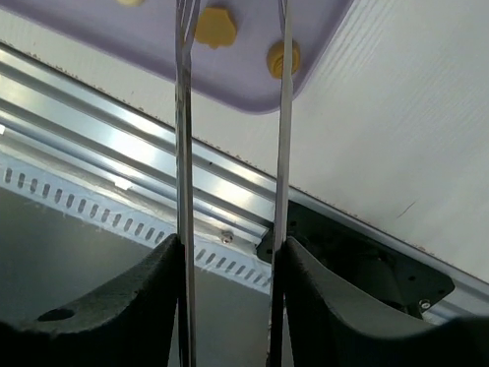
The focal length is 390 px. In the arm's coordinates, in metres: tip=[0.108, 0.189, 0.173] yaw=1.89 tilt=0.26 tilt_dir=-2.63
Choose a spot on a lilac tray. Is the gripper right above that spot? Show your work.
Lilac tray: at (81, 9)
Going straight down, the gripper lands at: (246, 94)
Gap right in the picture ~ -0.109 m
Gap up in the picture ~ 0.056 m
Picture right, in the arm's axes = (cos(yaw), sin(yaw)) = (cos(1.89), sin(1.89)) = (-0.314, 0.949)
Picture up, in the arm's axes = (-sin(yaw), cos(yaw)) = (-0.949, -0.314)
Move = gap right * picture right + gap up * picture up = -0.109 * (-0.314, 0.949) + 0.056 * (-0.949, -0.314) = (-0.019, -0.121) m
Goal = tip + move = (0.108, 0.189) + (-0.019, -0.121) = (0.089, 0.068) m
Distance to move = sqrt((-0.019)**2 + (-0.121)**2) = 0.122 m
Lined up (within 0.02 m)? 0.122 >= 0.02, so no
